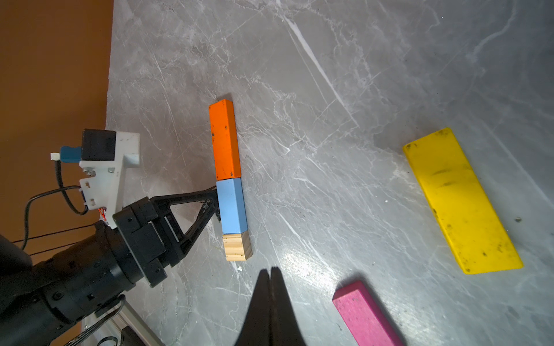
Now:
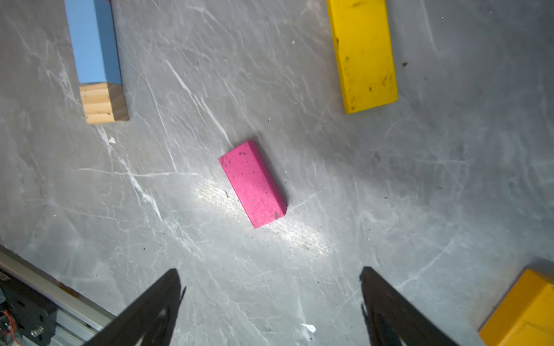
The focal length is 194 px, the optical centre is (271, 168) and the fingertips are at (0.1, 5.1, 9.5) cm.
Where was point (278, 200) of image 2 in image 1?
[398, 345]
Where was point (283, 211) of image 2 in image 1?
out of view
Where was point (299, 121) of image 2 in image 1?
[405, 267]
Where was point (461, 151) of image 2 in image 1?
out of view
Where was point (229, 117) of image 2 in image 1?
[334, 258]
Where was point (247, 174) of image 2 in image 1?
[362, 319]
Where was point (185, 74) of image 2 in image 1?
[294, 223]
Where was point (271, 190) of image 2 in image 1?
[390, 339]
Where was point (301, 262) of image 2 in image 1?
out of view
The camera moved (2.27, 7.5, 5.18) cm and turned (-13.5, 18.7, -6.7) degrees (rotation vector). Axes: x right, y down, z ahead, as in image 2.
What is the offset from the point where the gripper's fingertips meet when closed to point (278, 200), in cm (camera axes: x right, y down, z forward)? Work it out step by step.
In image 1: (398, 345)
Lens distortion: small, but non-square pixels can throw off triangulation
Depth by eye ≈ 14.9 cm
Right of the camera ≈ 0.6 cm
Down from the camera ≈ 2.2 cm
From the fingertips = (right, down, depth) − fingertips = (0.6, 2.2, 14.9) − (0.1, 5.1, 9.5) = (0.5, -2.9, 5.4) cm
Between the fingers? no
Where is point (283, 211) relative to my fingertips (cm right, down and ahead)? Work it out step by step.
In image 1: out of view, so can't triangulate
Depth by eye ≈ 14.8 cm
Right of the camera ≈ 0.9 cm
Down from the camera ≈ 3.0 cm
From the fingertips = (right, down, depth) − fingertips = (0.9, 3.0, 14.8) − (0.1, 5.1, 9.5) = (0.8, -2.1, 5.3) cm
Between the fingers? no
